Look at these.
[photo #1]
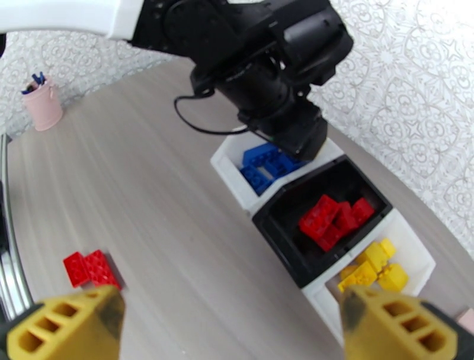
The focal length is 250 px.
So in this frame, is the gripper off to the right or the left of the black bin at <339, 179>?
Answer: left
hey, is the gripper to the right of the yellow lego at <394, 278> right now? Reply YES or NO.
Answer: NO
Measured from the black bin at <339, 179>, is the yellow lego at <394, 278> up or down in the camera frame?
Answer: down
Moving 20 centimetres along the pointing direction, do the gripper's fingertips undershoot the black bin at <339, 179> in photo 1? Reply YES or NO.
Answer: YES
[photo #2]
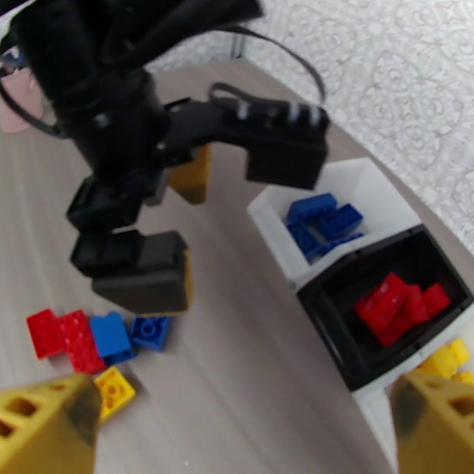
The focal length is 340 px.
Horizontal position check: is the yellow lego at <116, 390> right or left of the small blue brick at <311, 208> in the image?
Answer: left
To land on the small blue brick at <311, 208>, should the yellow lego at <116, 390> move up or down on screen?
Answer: up
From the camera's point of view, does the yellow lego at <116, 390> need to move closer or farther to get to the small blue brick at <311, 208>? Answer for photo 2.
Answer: farther
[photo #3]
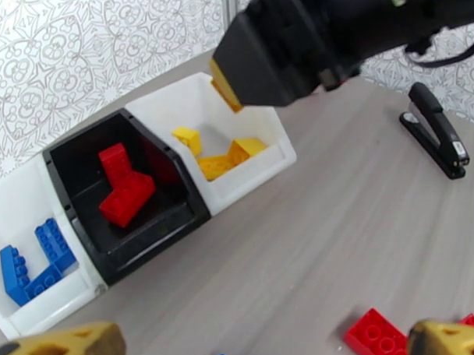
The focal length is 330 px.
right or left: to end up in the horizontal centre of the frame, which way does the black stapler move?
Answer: left
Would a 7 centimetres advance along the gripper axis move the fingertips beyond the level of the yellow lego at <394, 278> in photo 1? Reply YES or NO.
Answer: NO
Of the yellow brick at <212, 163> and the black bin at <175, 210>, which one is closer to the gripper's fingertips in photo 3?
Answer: black bin
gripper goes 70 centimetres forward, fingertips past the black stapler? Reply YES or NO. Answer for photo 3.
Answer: YES
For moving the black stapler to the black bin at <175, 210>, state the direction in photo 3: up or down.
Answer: down
